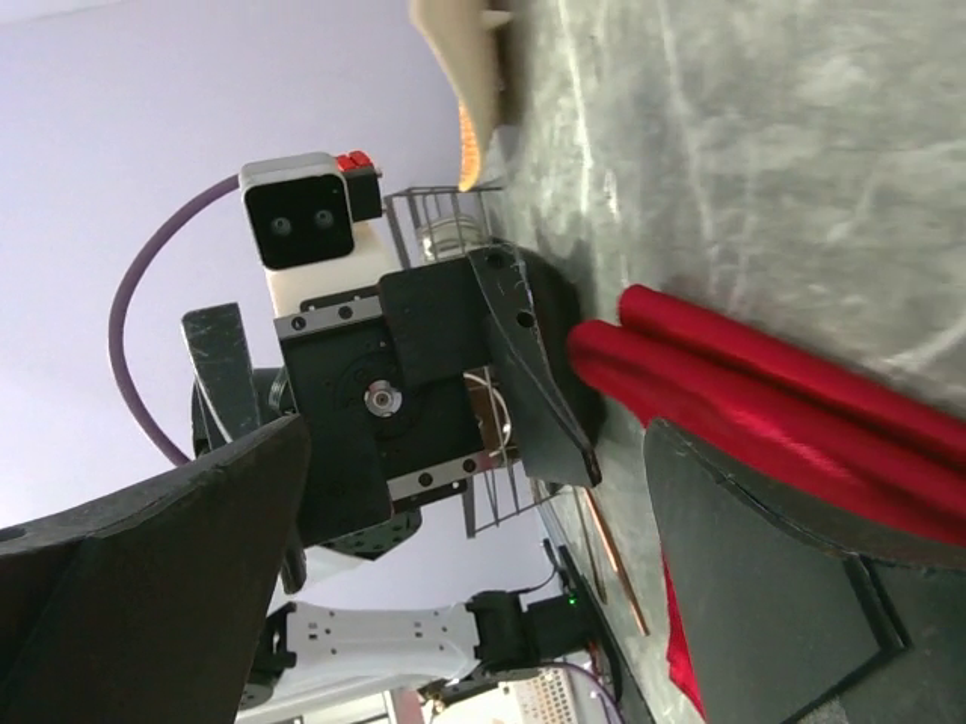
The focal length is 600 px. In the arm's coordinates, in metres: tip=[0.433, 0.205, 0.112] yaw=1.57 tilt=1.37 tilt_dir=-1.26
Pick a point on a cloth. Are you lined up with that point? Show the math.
Cloth: at (800, 418)
Going straight down, the gripper lands at: (820, 359)
Gap right in the picture ≈ 0.013 m, after correcting for the viewing angle (in raw pixels, the point is left of the landing spot)
Gap up in the picture ≈ -0.006 m
Picture right, in the arm's axes = (cos(yaw), sin(yaw)) = (cos(1.57), sin(1.57)) = (0.001, 1.000)
Picture up, in the arm's axes = (-sin(yaw), cos(yaw)) = (-1.000, 0.001)
Move = gap right × picture right + gap up × picture up = 0.013 × (0.001, 1.000) + (-0.006) × (-1.000, 0.001) = (0.006, 0.013) m
Goal = tip + move = (0.433, 0.205) + (0.006, 0.013) = (0.439, 0.218) m
Distance to move = √(0.006² + 0.013²) = 0.014 m
Lined up (within 0.02 m)? 0.014 < 0.02, so yes
